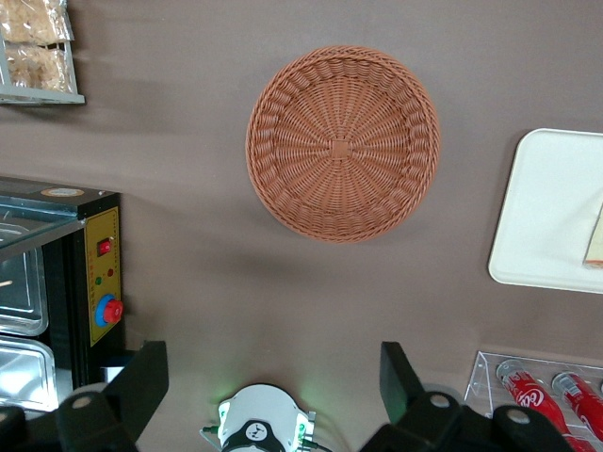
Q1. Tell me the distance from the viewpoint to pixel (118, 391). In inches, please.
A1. 4.4

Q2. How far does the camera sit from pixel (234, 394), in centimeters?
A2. 77.0

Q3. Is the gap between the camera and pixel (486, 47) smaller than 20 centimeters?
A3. No

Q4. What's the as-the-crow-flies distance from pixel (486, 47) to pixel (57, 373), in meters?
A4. 0.879

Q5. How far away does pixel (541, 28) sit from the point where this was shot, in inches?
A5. 21.2

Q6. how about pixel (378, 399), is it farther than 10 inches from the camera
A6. Yes

